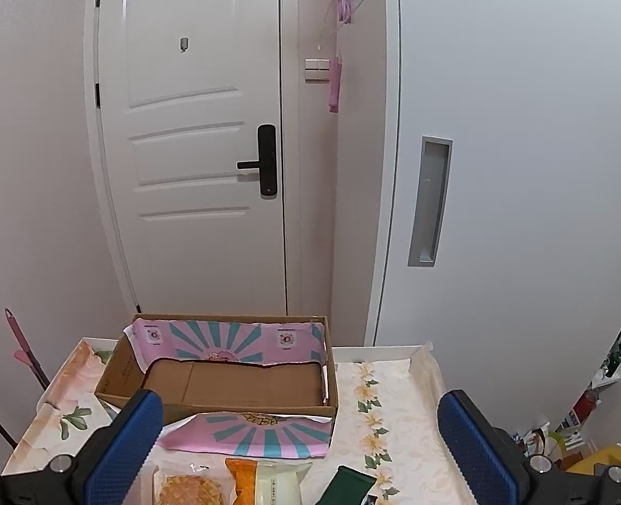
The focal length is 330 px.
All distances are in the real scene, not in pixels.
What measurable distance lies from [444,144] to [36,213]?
116.0 cm

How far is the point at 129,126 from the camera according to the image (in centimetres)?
108.1

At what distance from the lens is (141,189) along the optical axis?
119.6 centimetres

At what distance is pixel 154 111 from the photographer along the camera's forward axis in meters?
1.066

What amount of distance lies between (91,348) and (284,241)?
0.897 meters

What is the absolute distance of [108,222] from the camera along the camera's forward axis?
1.224m

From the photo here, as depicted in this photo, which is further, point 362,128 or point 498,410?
point 498,410

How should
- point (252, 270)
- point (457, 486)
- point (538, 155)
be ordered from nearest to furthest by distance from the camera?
point (457, 486) → point (538, 155) → point (252, 270)

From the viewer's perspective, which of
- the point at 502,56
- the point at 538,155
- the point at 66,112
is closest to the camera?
the point at 502,56

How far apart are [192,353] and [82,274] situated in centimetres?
93.3

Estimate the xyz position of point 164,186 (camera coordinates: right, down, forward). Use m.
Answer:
(-0.581, -0.280, 1.199)

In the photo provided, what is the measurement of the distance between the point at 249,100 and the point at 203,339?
91.3 cm

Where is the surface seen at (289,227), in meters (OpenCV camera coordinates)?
(-0.083, -0.099, 1.289)

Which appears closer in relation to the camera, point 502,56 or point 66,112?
point 502,56

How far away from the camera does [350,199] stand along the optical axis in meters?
0.744

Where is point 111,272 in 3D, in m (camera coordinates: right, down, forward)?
(-0.908, 0.064, 1.289)

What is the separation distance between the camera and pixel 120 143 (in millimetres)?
1105

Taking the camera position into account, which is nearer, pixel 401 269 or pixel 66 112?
pixel 401 269

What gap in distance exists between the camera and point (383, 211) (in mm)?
446

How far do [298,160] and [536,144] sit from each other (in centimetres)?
88.5

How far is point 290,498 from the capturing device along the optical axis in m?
0.268

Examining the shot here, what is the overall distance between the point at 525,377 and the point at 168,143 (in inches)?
54.55

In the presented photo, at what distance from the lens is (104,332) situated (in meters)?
1.204
